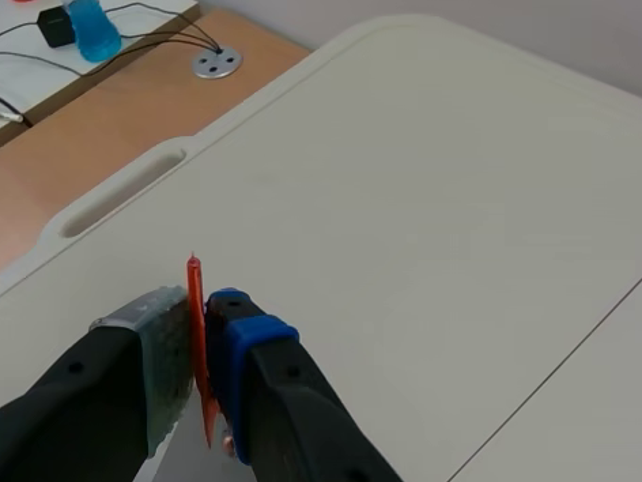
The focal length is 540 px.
Relative to the camera, the blue solution sits at a depth of 815 millimeters.
The width across the blue solution works out to 59 millimeters.
